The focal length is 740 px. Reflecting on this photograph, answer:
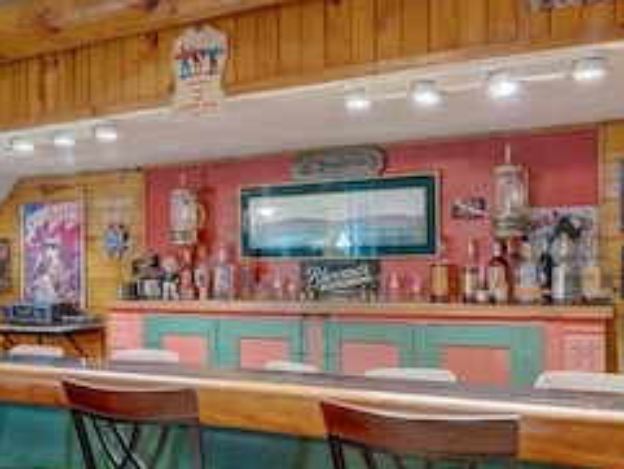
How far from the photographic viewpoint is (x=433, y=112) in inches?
139

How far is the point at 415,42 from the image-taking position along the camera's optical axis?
8.28 ft

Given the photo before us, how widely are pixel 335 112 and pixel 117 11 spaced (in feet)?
3.58

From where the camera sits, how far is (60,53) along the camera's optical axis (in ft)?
10.6

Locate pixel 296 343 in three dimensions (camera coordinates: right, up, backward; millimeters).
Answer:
(-102, -621, -4151)

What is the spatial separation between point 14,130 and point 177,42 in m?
1.01

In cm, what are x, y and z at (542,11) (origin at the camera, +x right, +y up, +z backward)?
(68, 66, -235)

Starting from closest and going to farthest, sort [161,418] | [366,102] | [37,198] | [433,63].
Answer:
[161,418] < [433,63] < [366,102] < [37,198]

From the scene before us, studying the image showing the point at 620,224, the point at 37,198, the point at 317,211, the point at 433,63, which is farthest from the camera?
the point at 37,198

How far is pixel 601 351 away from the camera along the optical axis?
3.51 metres

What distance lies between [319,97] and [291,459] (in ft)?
5.03

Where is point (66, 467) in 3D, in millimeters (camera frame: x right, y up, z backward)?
(-885, -836, -2522)

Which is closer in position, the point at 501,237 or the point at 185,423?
the point at 185,423

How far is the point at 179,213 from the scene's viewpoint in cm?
471

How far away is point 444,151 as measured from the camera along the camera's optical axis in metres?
4.15

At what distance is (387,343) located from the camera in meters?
3.91

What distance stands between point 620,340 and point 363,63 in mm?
1950

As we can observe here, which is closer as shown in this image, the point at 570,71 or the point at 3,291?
the point at 570,71

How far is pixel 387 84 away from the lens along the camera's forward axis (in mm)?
2820

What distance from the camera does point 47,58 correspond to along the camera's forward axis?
10.7 ft

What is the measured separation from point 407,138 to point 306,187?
2.29 ft

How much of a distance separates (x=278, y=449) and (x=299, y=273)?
7.80ft
